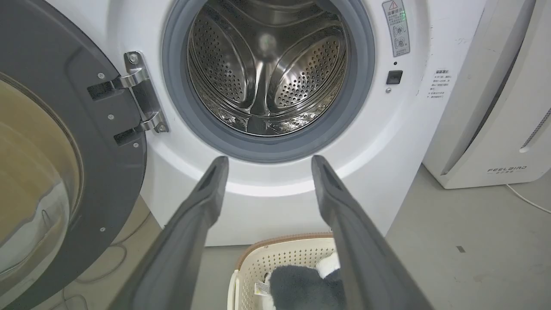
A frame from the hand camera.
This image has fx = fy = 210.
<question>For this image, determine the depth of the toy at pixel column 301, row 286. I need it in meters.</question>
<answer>0.411m.</answer>
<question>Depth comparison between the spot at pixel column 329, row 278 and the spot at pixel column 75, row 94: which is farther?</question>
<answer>The spot at pixel column 329, row 278.</answer>
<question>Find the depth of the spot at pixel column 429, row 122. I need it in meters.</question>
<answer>0.371m.</answer>
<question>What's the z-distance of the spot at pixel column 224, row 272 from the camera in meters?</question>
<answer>0.577m.</answer>
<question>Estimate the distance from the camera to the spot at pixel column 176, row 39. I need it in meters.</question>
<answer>0.305m.</answer>
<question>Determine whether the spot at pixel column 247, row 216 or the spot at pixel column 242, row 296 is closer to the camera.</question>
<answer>The spot at pixel column 242, row 296.</answer>
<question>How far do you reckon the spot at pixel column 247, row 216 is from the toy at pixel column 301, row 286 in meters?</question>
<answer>0.193m.</answer>
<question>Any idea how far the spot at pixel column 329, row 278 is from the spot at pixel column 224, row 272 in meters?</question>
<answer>0.295m.</answer>
